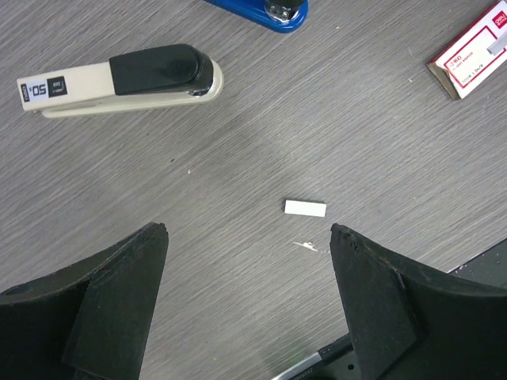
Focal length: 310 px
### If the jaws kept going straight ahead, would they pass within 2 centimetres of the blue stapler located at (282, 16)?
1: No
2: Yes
1

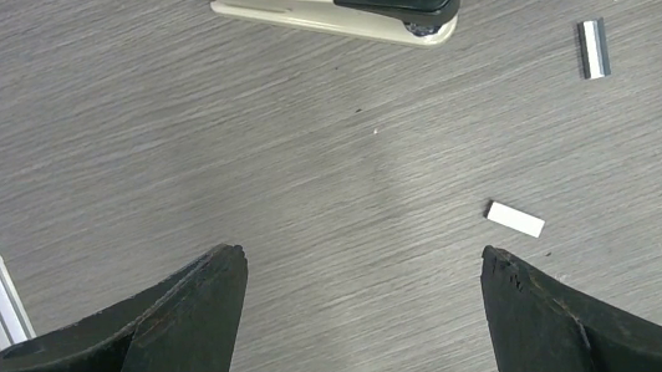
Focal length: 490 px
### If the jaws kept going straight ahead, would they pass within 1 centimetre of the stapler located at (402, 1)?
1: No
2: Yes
1

